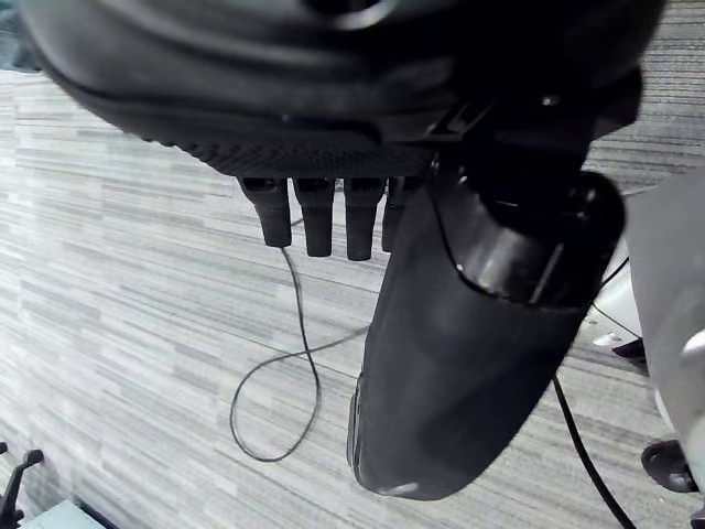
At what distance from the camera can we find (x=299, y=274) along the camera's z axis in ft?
2.480

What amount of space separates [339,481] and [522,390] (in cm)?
85.3

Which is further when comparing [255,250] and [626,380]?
[255,250]

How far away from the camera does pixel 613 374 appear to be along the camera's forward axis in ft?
1.724

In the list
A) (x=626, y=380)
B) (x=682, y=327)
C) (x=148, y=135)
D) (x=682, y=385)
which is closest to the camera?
(x=148, y=135)

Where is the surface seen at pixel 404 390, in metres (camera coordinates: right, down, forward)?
(0.009, 0.026, 0.080)

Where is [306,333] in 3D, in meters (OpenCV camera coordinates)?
(-0.137, 0.122, 0.769)

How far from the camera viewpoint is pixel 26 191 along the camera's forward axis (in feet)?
3.852

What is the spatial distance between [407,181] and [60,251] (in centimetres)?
147.7

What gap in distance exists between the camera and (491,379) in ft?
0.219

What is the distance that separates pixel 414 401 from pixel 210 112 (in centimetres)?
7.1

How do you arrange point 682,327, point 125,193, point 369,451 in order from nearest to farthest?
1. point 369,451
2. point 682,327
3. point 125,193

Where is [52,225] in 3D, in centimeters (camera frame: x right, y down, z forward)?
(-106.4, -18.9, 113.2)

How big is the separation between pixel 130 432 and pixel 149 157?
88.2cm

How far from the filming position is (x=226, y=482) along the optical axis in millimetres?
948

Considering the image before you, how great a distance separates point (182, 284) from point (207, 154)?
96.2 centimetres

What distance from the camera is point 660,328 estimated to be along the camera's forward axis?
23.6cm

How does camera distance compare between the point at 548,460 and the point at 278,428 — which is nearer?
the point at 548,460

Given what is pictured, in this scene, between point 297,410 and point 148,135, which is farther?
point 297,410

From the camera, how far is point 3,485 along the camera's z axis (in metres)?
1.588

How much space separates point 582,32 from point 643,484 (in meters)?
0.732

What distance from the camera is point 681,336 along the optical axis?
203 millimetres

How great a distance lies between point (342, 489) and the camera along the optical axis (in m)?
0.789
